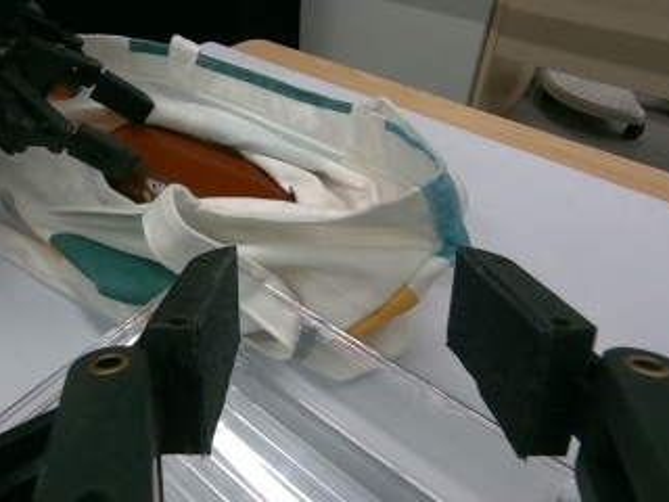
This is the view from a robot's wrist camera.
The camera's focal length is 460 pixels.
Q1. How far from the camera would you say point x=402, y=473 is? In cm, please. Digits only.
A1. 21.6

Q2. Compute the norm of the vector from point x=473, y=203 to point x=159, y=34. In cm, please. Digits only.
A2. 114.7

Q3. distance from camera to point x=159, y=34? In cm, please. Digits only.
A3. 119.6

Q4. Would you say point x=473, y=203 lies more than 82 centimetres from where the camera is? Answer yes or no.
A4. no

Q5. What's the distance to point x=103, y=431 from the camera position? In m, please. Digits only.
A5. 0.053

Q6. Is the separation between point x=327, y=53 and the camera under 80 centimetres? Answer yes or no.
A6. no

